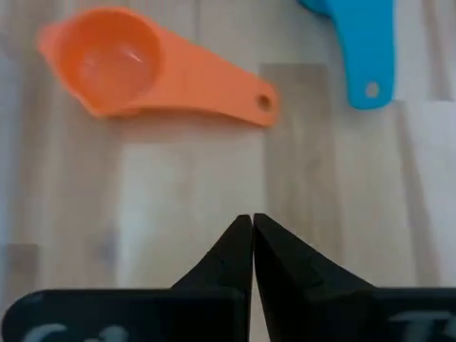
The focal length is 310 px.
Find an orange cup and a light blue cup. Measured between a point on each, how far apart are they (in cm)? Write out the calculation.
Orange cup: pixel (132, 69), depth ≈ 19.0 cm
Light blue cup: pixel (363, 17), depth ≈ 17.8 cm
Gap across the image ≈ 14.0 cm
Depth gap = 19.0 − 17.8 = 1.2 cm
Straight-line distance = √(gap across the image² + depth gap²) = √(14.0² + 1.2²) = 14.1 cm
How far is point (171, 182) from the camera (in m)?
0.18
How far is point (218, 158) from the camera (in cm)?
18.8
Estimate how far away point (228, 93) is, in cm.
17.8
